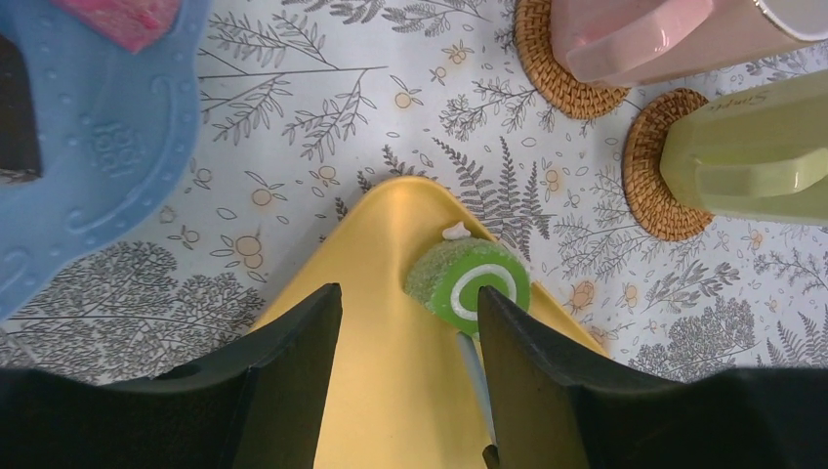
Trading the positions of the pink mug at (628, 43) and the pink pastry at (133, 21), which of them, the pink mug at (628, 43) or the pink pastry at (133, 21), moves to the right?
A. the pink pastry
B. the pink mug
A. the pink pastry
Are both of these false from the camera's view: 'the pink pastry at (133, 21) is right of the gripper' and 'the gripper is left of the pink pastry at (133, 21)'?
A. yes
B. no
A. yes
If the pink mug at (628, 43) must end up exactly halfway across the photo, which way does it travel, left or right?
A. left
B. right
A. left
